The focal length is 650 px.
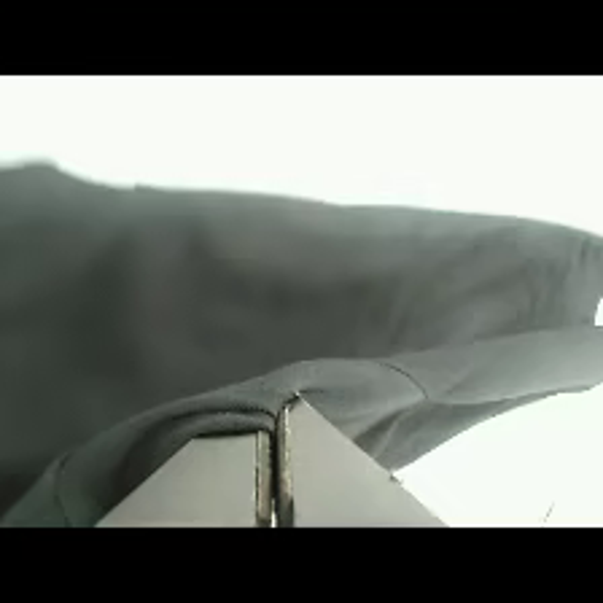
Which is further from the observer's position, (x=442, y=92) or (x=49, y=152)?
(x=442, y=92)

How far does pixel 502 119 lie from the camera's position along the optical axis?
38.7cm

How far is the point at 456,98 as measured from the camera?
0.347 metres

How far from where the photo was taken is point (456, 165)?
14.36 inches

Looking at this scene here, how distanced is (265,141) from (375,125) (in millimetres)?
72

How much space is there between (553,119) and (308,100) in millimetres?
238

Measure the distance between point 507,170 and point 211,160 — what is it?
237 mm

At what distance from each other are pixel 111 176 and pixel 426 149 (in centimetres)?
18.7

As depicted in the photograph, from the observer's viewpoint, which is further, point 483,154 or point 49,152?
point 483,154

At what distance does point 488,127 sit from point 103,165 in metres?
0.252

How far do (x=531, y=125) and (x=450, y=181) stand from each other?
91 millimetres

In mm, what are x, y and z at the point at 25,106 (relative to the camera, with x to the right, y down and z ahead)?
(-75, -60, 189)

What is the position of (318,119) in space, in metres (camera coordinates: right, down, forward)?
(0.016, -0.083, 0.278)

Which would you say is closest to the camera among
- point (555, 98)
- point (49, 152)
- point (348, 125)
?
point (49, 152)

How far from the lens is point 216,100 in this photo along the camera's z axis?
0.236 metres

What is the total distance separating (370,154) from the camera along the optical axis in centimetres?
31.0

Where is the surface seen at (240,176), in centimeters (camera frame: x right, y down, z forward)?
(-1.6, -5.4, 25.7)

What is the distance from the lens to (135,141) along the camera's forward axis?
21.8 cm

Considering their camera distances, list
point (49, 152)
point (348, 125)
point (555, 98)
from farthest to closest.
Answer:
point (555, 98), point (348, 125), point (49, 152)

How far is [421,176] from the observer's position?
0.345m

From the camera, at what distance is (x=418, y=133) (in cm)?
33.2

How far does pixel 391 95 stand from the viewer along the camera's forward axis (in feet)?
1.010

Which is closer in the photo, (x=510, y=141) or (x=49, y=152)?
(x=49, y=152)
